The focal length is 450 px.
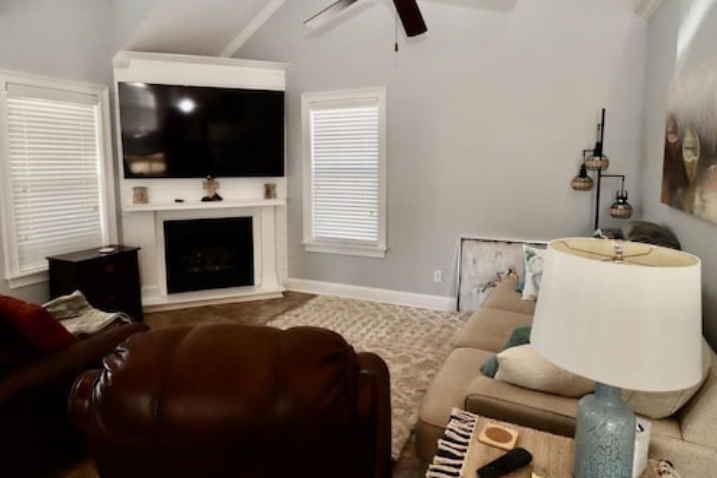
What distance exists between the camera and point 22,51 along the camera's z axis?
3414mm

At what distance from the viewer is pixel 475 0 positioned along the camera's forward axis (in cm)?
388

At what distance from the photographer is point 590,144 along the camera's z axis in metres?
3.78

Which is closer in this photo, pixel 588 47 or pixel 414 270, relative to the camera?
pixel 588 47

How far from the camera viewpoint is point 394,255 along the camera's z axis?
4.58m

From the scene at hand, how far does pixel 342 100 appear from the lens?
14.7ft

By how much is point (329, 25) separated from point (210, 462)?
4232 millimetres

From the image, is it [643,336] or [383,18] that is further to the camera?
[383,18]

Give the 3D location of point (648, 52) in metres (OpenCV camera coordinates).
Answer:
(2.22, -1.43, 3.46)

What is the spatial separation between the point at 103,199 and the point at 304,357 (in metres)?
3.91

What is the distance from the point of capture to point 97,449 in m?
1.20

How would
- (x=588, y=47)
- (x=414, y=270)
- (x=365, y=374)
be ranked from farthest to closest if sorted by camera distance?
(x=414, y=270)
(x=588, y=47)
(x=365, y=374)

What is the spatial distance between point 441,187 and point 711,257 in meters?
2.36

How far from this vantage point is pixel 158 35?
405 cm

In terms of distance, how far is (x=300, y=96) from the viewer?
4.64 meters

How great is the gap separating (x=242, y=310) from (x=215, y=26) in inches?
112

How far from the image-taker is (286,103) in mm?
4712

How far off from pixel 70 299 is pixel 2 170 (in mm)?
1521

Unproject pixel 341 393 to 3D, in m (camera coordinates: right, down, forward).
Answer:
(-0.04, 0.38, 1.12)

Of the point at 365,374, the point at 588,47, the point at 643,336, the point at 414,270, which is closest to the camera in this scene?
the point at 643,336

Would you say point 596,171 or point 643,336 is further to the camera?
point 596,171

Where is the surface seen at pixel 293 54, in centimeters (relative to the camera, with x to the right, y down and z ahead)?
(-69, -194, 459)

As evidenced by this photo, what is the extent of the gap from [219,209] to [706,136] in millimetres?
3909
